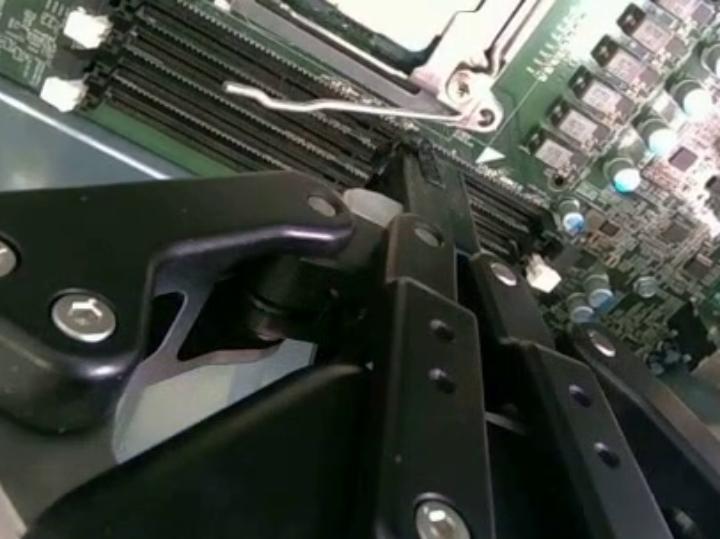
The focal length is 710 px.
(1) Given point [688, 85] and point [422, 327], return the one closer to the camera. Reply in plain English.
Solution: Point [422, 327].
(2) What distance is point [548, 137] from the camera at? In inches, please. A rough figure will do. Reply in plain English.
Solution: 8 in or so.
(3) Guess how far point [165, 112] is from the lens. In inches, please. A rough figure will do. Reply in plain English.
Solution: Point [165, 112] sits about 8 in away.
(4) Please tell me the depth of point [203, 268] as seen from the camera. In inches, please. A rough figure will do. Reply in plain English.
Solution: Depth: 4 in.
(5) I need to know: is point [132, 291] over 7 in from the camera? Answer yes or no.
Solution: no
